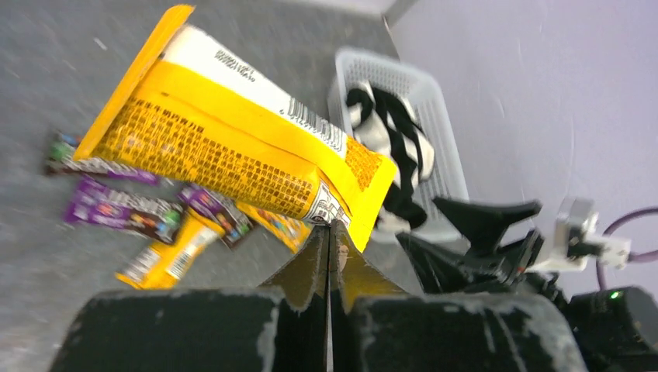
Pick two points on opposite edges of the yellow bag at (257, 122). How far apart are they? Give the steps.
Physical size ≈ 12.6 cm
Edge pixels: (122, 79), (394, 166)
Size in the image = √((394 − 122)² + (166 − 79)²) = 286 px
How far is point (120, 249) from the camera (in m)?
0.42
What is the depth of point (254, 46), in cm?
62.1
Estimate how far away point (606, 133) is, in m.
0.56
